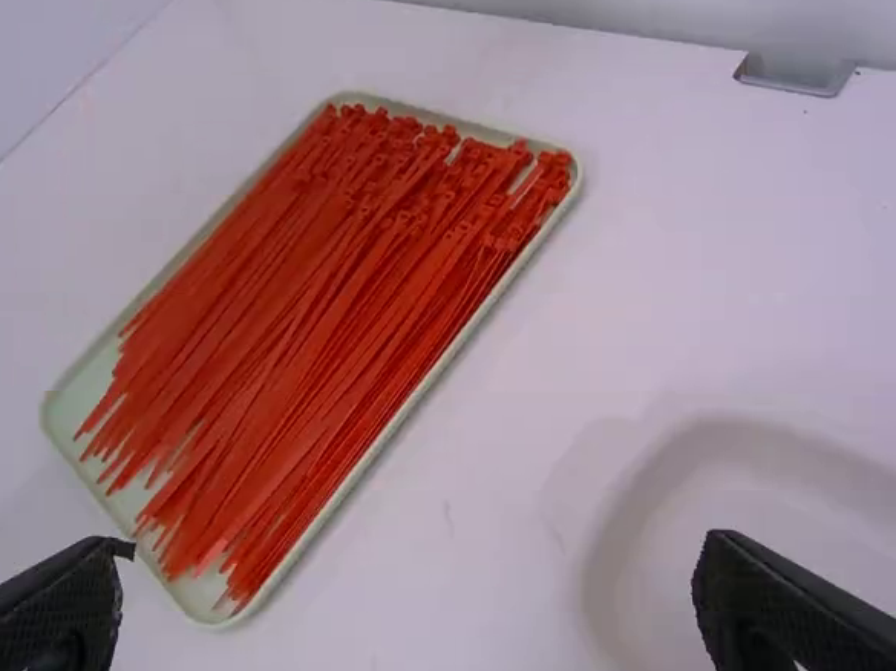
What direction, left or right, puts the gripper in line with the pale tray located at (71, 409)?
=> left
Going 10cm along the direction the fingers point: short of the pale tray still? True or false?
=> True
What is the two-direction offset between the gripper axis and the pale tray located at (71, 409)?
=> Left 25.8cm, then down 16.7cm
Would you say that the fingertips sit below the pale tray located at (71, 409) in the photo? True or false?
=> True
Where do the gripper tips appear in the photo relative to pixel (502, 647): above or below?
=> Above
